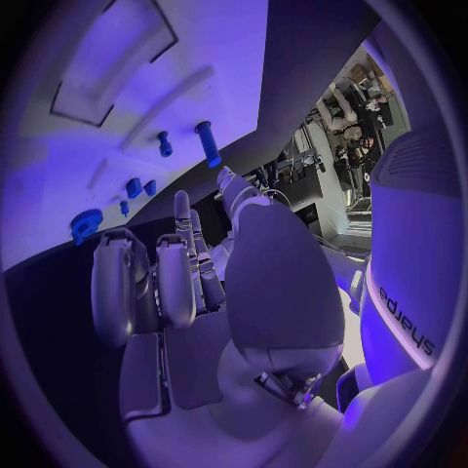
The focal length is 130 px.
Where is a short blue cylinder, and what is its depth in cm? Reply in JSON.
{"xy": [204, 129], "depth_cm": 13.2}
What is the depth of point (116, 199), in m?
0.16
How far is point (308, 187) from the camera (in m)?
1.25
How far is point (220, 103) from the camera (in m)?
0.12
